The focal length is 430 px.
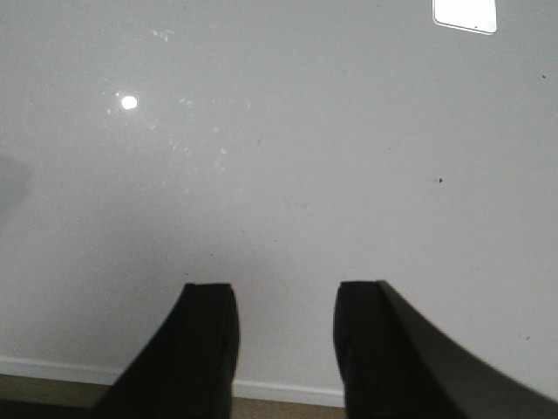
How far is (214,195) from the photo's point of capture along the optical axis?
0.319 metres

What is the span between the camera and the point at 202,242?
1.003 ft

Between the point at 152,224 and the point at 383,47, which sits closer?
the point at 152,224

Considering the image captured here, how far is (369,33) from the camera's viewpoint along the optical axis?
0.393 metres

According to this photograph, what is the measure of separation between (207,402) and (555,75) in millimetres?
461

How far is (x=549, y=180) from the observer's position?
0.366 meters

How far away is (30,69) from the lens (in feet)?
1.092

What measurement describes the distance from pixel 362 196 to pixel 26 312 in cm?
24.5

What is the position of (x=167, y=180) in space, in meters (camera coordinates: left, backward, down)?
(0.080, -0.318, -0.014)

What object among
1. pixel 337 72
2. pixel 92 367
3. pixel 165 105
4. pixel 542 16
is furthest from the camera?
pixel 542 16

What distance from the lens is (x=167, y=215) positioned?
309 millimetres

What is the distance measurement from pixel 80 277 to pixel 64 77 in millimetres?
157

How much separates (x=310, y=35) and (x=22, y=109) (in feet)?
0.790

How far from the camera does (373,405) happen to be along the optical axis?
74 millimetres

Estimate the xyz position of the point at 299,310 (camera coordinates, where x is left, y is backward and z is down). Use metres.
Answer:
(-0.016, -0.299, 0.077)

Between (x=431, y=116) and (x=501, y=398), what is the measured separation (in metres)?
0.337

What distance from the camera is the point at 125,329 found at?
0.279 metres

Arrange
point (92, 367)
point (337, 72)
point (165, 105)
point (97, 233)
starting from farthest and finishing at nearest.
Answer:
point (337, 72), point (165, 105), point (97, 233), point (92, 367)

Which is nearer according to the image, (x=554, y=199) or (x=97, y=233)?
(x=97, y=233)

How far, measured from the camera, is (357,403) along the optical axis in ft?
0.271

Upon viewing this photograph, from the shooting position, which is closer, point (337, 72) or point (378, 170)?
point (378, 170)

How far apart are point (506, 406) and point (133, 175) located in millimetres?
291

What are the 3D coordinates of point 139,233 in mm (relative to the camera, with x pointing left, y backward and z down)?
(96, -301, 24)
